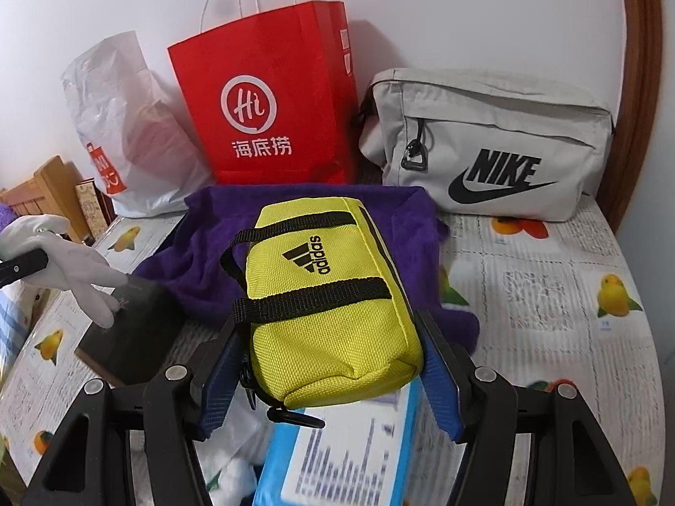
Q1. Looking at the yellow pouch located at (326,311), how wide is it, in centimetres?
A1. The yellow pouch located at (326,311): about 5.8 cm.

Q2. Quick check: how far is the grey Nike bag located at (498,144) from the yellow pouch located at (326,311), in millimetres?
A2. Around 301 mm, point to point.

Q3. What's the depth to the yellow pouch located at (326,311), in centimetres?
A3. About 9.9 cm from the camera.

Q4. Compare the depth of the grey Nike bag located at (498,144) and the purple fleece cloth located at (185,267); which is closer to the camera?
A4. That's the grey Nike bag.

